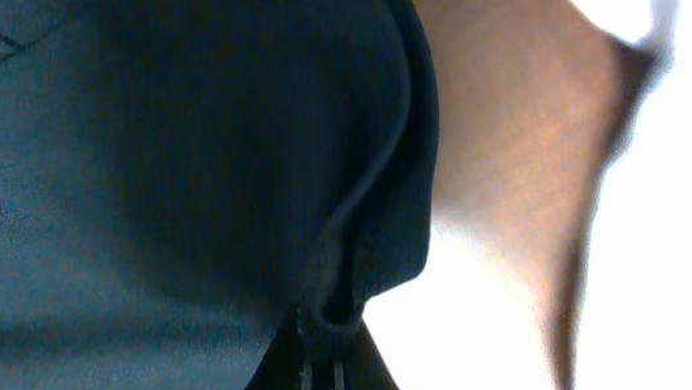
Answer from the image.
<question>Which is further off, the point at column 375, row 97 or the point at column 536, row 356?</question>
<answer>the point at column 536, row 356</answer>
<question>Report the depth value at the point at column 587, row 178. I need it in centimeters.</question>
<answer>roughly 9.6 centimetres</answer>
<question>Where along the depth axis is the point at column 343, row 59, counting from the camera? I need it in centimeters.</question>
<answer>roughly 8.7 centimetres</answer>
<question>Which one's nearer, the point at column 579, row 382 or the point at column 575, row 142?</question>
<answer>the point at column 575, row 142</answer>
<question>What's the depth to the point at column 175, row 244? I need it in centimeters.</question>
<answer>roughly 9.8 centimetres</answer>
